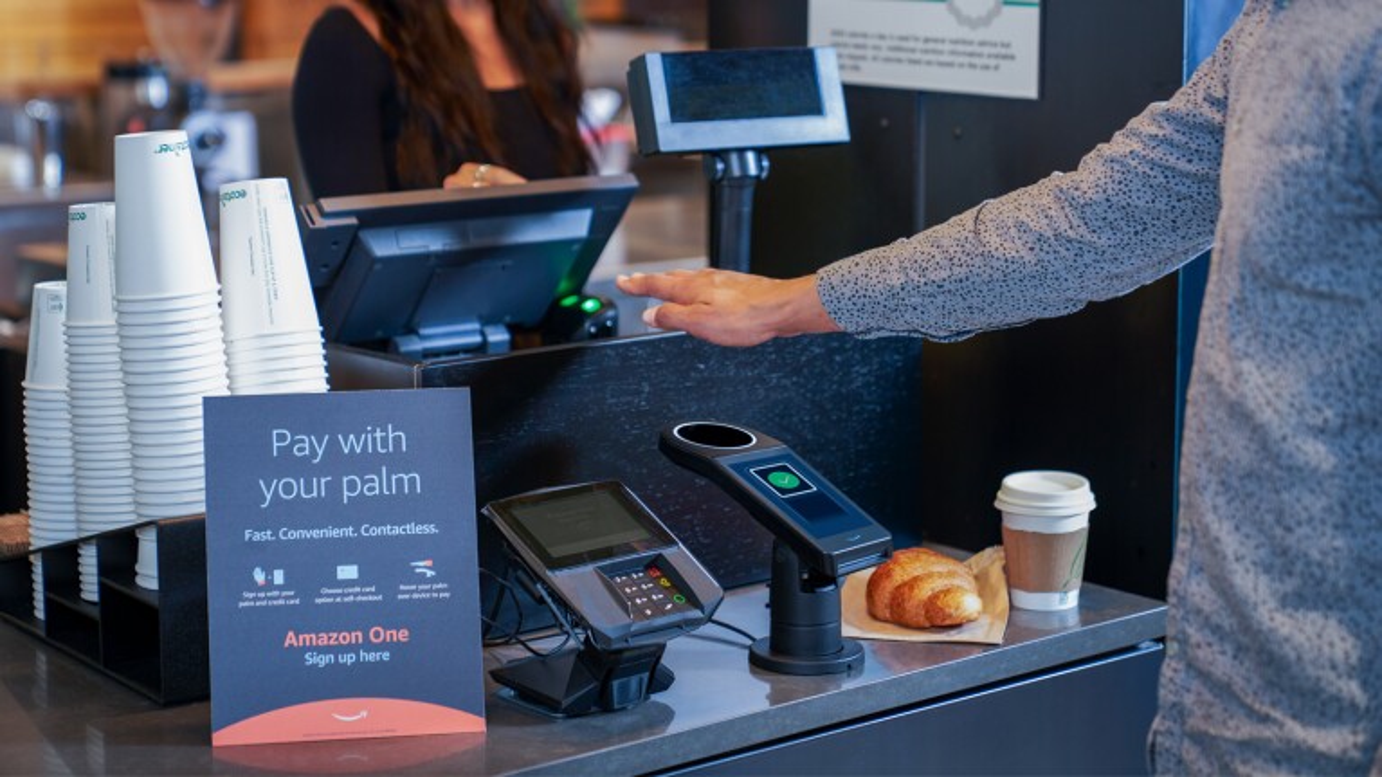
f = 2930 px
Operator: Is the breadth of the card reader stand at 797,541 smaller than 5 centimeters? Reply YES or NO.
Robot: NO
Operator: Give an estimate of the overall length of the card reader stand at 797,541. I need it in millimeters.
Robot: The span of the card reader stand at 797,541 along its longest direction is 242 millimeters.
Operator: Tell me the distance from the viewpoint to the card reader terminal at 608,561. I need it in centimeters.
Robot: The card reader terminal at 608,561 lies at roughly 251.0 centimeters from the camera.
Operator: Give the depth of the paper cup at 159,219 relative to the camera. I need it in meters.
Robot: Seen from the camera, the paper cup at 159,219 lies at a depth of 2.532 meters.
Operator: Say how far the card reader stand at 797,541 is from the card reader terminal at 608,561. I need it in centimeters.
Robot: The straight-line distance between the card reader stand at 797,541 and the card reader terminal at 608,561 is 16.6 centimeters.
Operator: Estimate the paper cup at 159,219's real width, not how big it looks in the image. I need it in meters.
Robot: The physical width of the paper cup at 159,219 comes out to 0.075 meters.
